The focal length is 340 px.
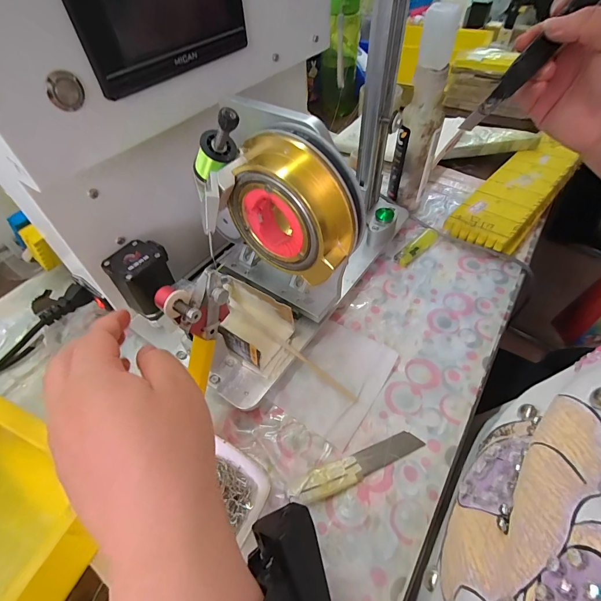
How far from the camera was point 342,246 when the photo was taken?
26.5 cm

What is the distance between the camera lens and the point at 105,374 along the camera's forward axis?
0.525 feet

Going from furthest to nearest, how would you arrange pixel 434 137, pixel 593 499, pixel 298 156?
pixel 434 137 → pixel 298 156 → pixel 593 499

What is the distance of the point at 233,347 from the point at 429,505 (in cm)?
21.3

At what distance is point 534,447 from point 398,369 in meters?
0.164

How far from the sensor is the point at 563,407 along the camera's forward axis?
196mm

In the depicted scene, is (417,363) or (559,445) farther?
(417,363)

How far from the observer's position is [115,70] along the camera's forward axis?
0.217 m

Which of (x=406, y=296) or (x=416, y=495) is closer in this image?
(x=416, y=495)

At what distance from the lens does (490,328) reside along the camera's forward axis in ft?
1.211

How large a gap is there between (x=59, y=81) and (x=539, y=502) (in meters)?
0.343

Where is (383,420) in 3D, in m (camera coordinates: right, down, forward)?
(0.077, 0.111, 0.312)

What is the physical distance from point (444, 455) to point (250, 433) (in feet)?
0.563

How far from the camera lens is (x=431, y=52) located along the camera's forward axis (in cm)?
36.6

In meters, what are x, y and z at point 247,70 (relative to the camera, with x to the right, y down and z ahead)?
(-0.048, -0.209, 0.307)

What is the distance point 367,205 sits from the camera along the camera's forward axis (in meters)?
0.436

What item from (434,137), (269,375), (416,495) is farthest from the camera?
(434,137)

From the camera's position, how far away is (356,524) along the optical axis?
0.263 m

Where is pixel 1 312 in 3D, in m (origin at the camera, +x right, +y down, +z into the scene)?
(-0.362, 0.014, 0.410)

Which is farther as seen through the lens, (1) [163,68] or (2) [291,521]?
(1) [163,68]

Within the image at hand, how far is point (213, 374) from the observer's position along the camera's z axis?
0.315 metres

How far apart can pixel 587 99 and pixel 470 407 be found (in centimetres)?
25.8

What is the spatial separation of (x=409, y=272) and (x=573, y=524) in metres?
0.299
